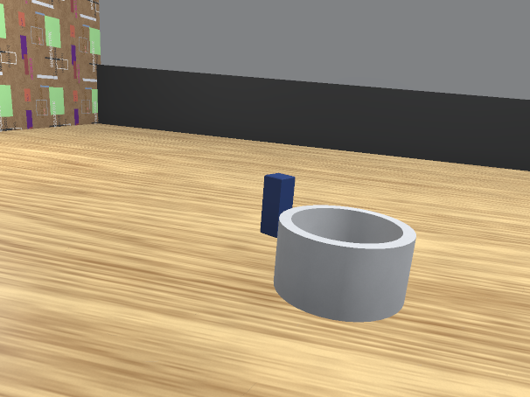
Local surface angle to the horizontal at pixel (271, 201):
90°
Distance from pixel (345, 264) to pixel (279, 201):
14.3 cm
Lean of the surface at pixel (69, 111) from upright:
0°
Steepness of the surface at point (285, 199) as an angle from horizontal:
90°
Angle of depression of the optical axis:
14°
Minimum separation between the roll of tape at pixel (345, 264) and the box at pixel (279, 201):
5.6 cm
